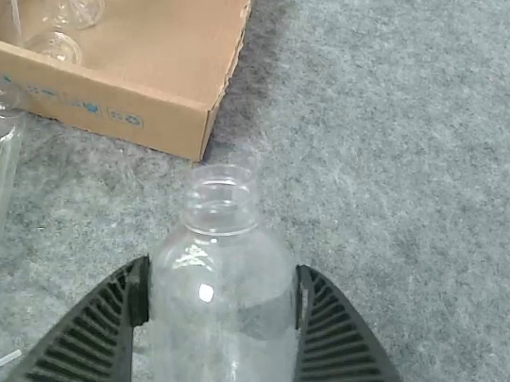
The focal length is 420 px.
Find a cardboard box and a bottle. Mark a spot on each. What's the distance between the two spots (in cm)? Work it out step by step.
Cardboard box: at (135, 74), depth ≈ 27.7 cm
Bottle: at (223, 293), depth ≈ 13.2 cm
Gap in the image plane ≈ 12.6 cm
Depth gap = 27.7 - 13.2 = 14.5 cm
Distance = √(gap in the image plane² + depth gap²) = √(12.6² + 14.5²) = 19.2 cm
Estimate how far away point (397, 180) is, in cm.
25.7
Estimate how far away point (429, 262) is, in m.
0.24
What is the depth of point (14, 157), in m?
0.25
